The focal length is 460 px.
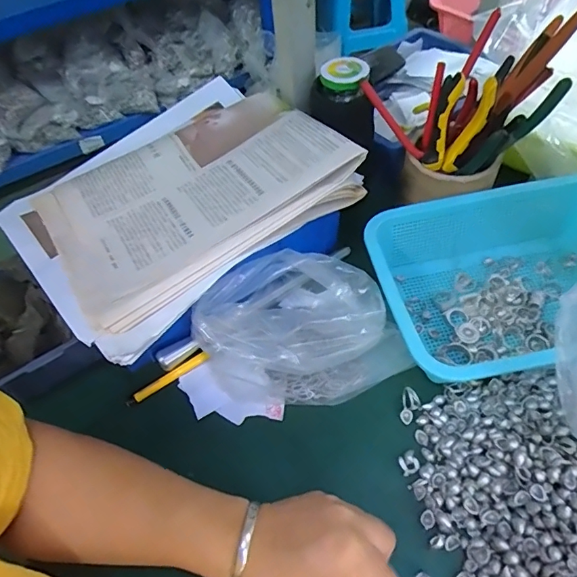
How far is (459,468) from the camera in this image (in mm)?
379

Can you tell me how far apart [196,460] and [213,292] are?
0.152m

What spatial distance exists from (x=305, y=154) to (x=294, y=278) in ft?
0.444

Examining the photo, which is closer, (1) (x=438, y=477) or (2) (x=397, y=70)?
(1) (x=438, y=477)

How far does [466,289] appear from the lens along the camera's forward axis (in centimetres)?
48.7

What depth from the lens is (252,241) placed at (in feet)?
1.351

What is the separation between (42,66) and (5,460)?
2680 millimetres

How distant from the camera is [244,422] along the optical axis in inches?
16.85

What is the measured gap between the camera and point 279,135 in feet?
1.530

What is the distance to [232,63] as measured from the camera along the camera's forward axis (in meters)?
1.915

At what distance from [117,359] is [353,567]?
0.229m

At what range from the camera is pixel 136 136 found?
1.744 ft

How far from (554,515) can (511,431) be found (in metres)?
0.063

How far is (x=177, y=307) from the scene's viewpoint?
0.387m

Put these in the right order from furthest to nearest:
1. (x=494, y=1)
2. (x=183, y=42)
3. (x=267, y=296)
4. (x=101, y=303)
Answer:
1. (x=183, y=42)
2. (x=494, y=1)
3. (x=267, y=296)
4. (x=101, y=303)

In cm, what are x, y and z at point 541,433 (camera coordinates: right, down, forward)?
(19.7, 11.3, 35.8)

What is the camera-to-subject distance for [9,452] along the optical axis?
0.908ft

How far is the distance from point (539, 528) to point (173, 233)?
37.6 cm

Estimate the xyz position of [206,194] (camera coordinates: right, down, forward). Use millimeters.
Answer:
(-80, -92, 449)

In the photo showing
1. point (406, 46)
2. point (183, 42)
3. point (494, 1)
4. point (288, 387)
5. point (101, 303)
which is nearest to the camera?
point (101, 303)

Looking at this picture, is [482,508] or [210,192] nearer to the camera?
[482,508]

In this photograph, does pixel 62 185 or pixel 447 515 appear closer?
pixel 447 515

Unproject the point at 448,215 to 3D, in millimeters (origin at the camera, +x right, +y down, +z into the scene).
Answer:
(169, -78, 486)
